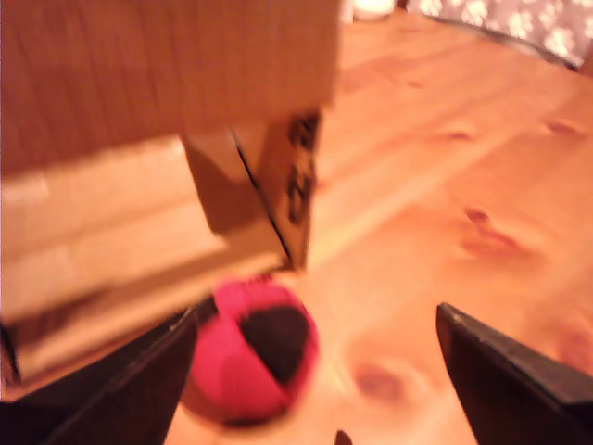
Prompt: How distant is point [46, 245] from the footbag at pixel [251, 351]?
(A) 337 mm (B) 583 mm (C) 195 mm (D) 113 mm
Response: (D)

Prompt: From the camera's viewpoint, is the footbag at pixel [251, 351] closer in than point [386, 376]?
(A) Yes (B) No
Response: (A)

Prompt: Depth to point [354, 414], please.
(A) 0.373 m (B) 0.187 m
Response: (B)

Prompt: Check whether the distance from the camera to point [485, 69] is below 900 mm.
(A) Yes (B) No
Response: (A)

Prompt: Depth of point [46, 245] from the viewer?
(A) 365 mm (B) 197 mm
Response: (B)

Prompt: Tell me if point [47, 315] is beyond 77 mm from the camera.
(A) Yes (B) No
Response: (A)

